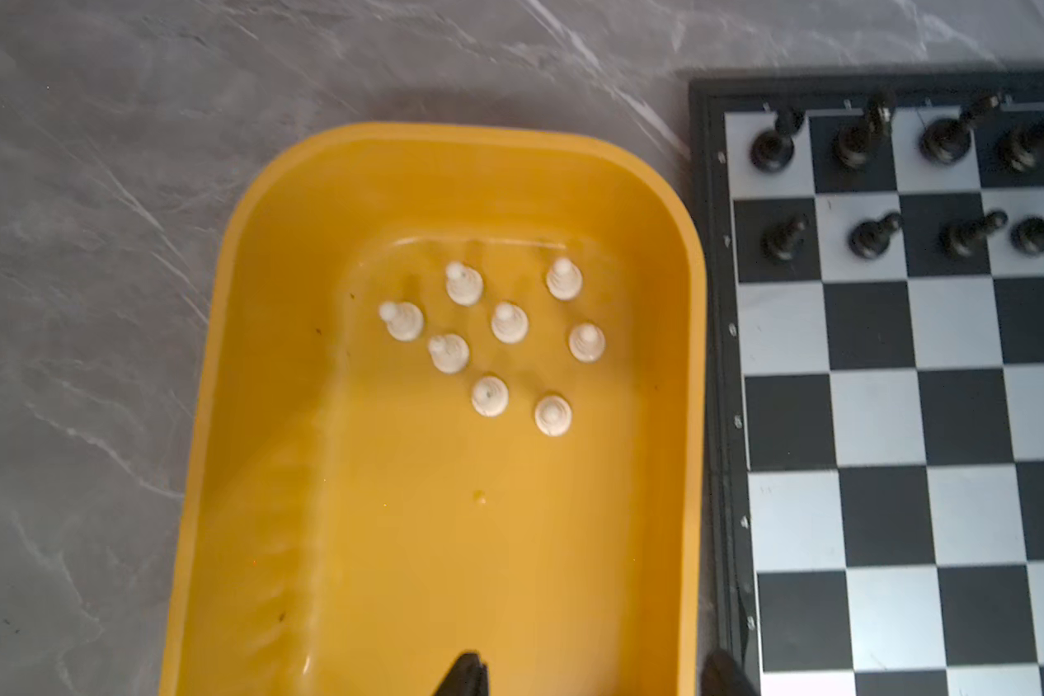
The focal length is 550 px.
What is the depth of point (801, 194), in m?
0.236
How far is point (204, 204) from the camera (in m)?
0.257
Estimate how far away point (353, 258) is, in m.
0.244
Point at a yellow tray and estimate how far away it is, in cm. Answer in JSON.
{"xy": [397, 530], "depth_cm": 23.4}
